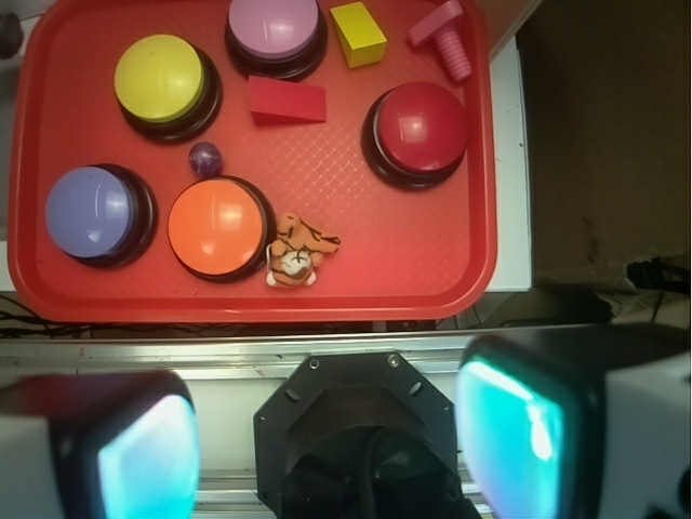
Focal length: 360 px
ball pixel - [207, 159]
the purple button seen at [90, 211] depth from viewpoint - 257 mm
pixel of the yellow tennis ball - No yellow tennis ball in view
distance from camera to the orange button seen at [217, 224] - 262 mm
